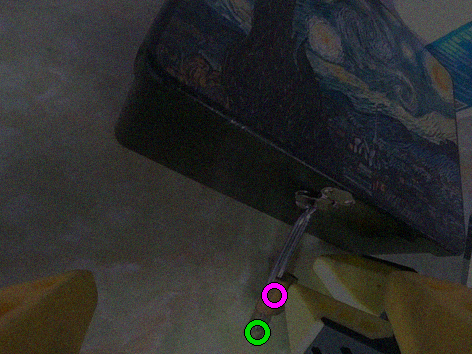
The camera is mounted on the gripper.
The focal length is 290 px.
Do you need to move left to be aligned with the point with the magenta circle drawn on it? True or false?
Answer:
False
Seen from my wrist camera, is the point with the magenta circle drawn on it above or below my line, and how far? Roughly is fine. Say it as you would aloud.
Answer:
Down nine centimetres
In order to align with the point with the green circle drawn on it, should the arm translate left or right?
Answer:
Right
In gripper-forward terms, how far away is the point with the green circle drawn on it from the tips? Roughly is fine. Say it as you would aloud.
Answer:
Five centimetres
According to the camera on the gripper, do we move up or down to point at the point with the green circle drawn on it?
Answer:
Down
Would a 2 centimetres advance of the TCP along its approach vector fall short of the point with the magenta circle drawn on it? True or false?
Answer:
True
